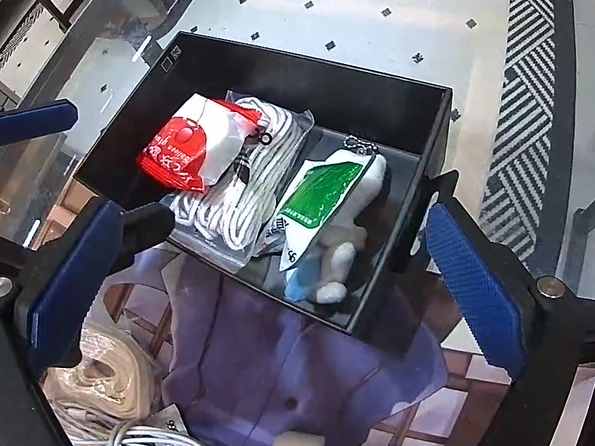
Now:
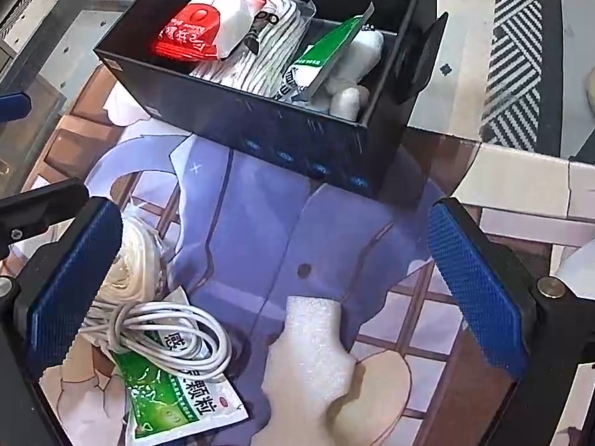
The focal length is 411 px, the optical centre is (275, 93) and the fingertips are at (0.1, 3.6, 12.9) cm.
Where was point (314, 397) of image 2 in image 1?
out of view
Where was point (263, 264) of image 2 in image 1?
[254, 392]
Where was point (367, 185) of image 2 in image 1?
[357, 330]
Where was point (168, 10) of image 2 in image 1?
[153, 121]
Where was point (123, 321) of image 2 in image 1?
[122, 440]
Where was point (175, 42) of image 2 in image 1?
[160, 165]
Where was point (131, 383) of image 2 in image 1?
out of view
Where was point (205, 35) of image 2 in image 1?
[189, 166]
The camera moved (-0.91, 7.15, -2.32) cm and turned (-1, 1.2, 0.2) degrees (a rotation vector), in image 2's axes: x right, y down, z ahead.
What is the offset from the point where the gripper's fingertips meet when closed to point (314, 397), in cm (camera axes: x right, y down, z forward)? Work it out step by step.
Match in image 1: out of view, so can't triangulate
Depth by eye ≈ 14.4 cm
Right of the camera ≈ 1.7 cm
Down from the camera ≈ 13.4 cm
Offset = (right, down, depth) - fingertips = (1.7, 13.4, 14.4) - (0.1, 3.6, 12.9) = (1.6, 9.8, 1.5) cm
Is that point where the fingertips would close? no
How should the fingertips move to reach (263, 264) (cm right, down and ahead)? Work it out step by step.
Match in image 1: (254, 392)
Lens distortion: too large to triangulate
Depth by eye ≈ 21.0 cm
Right of the camera ≈ -0.6 cm
Down from the camera ≈ 9.3 cm
Offset = (right, down, depth) - fingertips = (-0.6, 9.3, 21.0) - (0.1, 3.6, 12.9) = (-0.7, 5.7, 8.1) cm
Is that point where the fingertips would close? no
